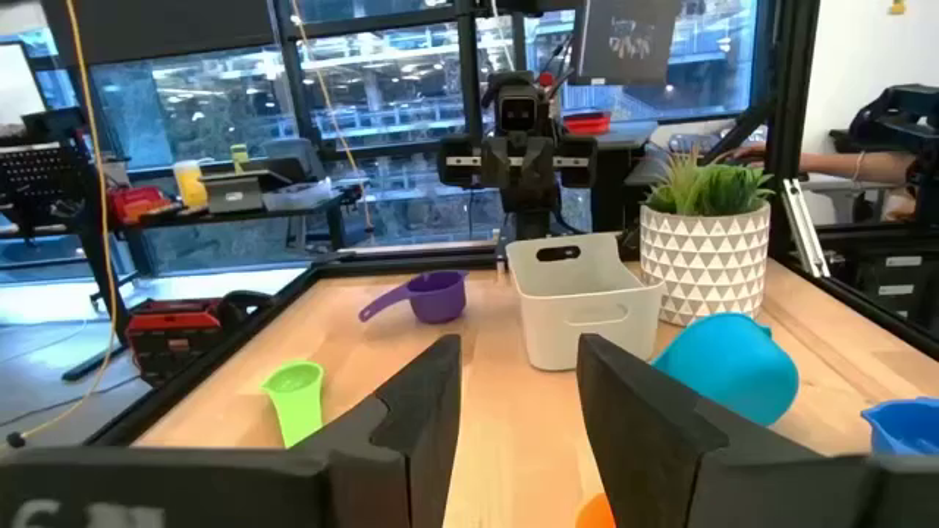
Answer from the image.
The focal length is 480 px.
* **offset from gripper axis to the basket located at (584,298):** Right 9 cm / down 11 cm.
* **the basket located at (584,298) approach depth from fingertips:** 29 cm.
